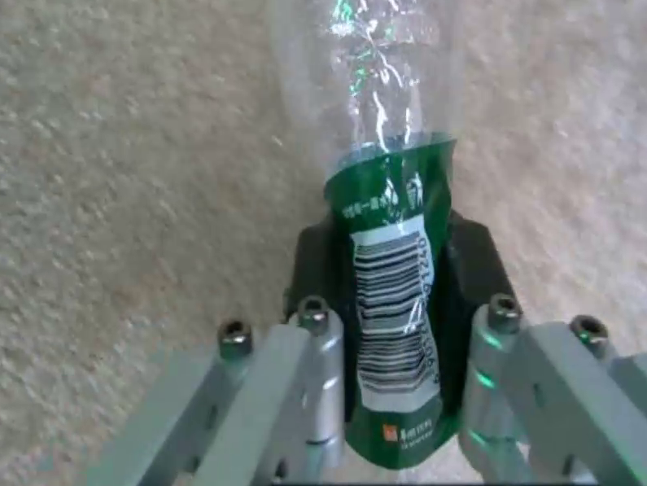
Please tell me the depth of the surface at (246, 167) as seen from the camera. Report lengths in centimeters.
Looks like 14.5 centimeters.
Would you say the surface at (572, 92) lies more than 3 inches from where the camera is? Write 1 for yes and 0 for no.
1
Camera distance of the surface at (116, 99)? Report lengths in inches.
It's roughly 5.1 inches from the lens.
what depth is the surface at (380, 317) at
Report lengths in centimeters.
It's roughly 10.5 centimeters from the lens.
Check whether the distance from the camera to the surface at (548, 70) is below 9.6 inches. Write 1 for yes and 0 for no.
1
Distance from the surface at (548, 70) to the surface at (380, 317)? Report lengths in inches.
Around 5.7 inches.
